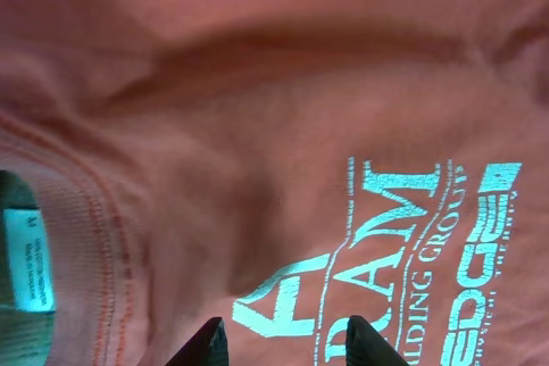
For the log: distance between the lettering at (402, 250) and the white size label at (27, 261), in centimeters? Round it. 12 cm
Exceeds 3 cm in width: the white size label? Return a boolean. False
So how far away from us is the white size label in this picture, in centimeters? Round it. 11 cm
